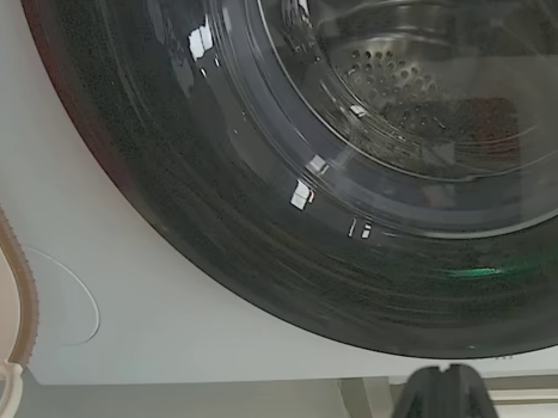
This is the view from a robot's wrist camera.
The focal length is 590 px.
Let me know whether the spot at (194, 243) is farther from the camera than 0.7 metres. no
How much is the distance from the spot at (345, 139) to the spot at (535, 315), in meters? ~0.198 metres
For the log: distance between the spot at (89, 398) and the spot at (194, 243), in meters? ~0.375 metres
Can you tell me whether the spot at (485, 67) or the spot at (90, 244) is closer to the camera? the spot at (485, 67)
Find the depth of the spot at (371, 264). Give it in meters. ~0.440 metres
